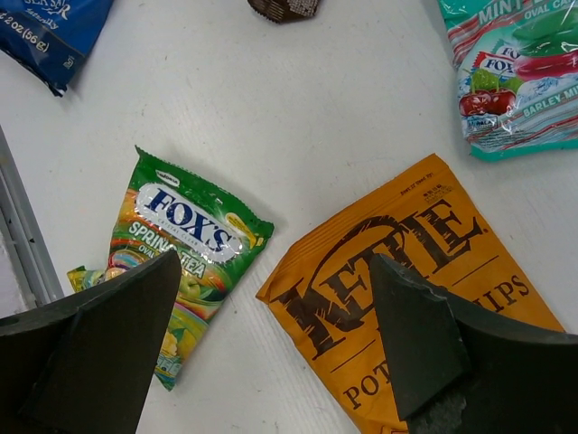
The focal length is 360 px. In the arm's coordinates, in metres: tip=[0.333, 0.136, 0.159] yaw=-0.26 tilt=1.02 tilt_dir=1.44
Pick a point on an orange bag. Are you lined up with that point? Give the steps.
Orange bag: pixel (422, 221)
Spot straight below the gripper: (311, 263)
Gap right in the picture ≈ 0.077 m
Gap up in the picture ≈ 0.030 m
Picture right, in the arm's axes = (cos(yaw), sin(yaw)) = (cos(-0.26), sin(-0.26)) = (0.966, -0.257)
Picture up, in the arm's axes = (-sin(yaw), cos(yaw)) = (0.257, 0.966)
Move = gap right × picture right + gap up × picture up = 0.077 × (0.966, -0.257) + 0.030 × (0.257, 0.966) = (0.082, 0.009) m
Target = tip + move = (0.333, 0.136) + (0.082, 0.009) = (0.415, 0.145) m
Length of the move = √(0.082² + 0.009²) = 0.082 m
Lined up (within 0.02 m)? 0.082 ≥ 0.02, so no
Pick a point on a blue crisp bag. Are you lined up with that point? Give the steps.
Blue crisp bag: pixel (49, 35)
Spot straight below the gripper: (311, 263)
Gap right in the picture ≈ -0.243 m
Gap up in the picture ≈ 0.208 m
Picture right, in the arm's axes = (cos(yaw), sin(yaw)) = (cos(-0.26), sin(-0.26)) = (0.966, -0.257)
Picture up, in the arm's axes = (-sin(yaw), cos(yaw)) = (0.257, 0.966)
Move = gap right × picture right + gap up × picture up = -0.243 × (0.966, -0.257) + 0.208 × (0.257, 0.966) = (-0.181, 0.263) m
Target = tip + move = (0.333, 0.136) + (-0.181, 0.263) = (0.152, 0.399) m
Length of the move = √((-0.181)² + 0.263²) = 0.319 m
Lined up (within 0.02 m)? 0.319 ≥ 0.02, so no
